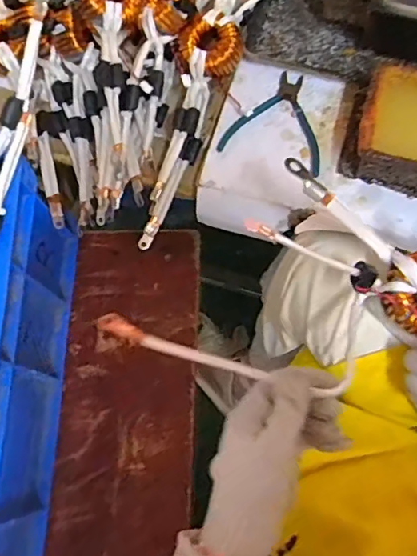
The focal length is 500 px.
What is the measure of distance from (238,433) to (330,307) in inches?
6.63

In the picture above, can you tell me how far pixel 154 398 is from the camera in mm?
660

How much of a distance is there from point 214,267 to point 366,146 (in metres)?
0.683

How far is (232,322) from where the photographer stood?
128.5cm

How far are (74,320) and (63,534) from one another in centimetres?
24.2

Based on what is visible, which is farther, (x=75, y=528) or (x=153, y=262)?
(x=153, y=262)

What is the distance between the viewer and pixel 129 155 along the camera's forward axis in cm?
61.6

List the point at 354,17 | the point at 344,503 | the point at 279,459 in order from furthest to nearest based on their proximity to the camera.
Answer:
the point at 354,17, the point at 344,503, the point at 279,459

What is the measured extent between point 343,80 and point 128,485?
553 mm

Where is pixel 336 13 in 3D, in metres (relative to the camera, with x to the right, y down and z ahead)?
(0.169, -0.350, 0.608)

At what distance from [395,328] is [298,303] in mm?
109

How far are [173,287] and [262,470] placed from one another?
365 millimetres

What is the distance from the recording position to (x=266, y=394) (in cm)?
40.0

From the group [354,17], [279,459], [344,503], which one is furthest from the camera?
[354,17]

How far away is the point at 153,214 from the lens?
2.008 ft

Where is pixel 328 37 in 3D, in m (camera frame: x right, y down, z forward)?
(0.167, -0.335, 0.646)

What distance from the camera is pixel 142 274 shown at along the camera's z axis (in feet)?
2.413

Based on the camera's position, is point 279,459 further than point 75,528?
No

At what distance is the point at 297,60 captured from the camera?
2.081ft

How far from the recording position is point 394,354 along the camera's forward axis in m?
0.480

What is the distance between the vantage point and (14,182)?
0.536 meters

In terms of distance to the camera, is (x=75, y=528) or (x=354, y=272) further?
(x=75, y=528)

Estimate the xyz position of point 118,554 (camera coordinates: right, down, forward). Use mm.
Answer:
(-90, 296, 618)
